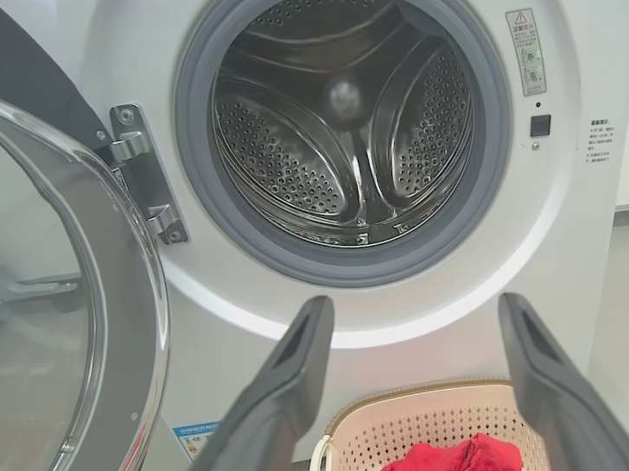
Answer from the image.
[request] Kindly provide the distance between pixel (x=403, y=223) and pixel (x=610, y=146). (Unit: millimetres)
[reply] 240 millimetres
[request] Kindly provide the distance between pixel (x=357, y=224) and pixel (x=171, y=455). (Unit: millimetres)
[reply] 402 millimetres
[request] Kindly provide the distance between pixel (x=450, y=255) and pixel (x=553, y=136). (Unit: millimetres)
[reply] 175 millimetres
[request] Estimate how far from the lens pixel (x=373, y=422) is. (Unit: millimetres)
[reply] 547 millimetres
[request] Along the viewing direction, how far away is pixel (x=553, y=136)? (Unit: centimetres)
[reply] 40.9 centimetres
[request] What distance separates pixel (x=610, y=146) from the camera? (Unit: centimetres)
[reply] 39.5 centimetres
